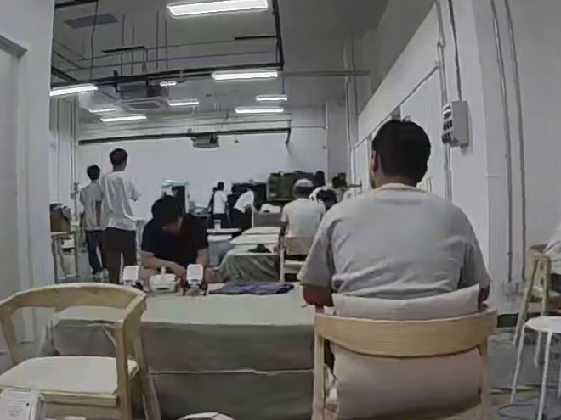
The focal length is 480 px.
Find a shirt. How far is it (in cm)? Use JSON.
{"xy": [399, 240], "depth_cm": 130.5}
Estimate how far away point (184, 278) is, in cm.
303.5
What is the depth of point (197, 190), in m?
7.53
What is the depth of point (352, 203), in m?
1.42
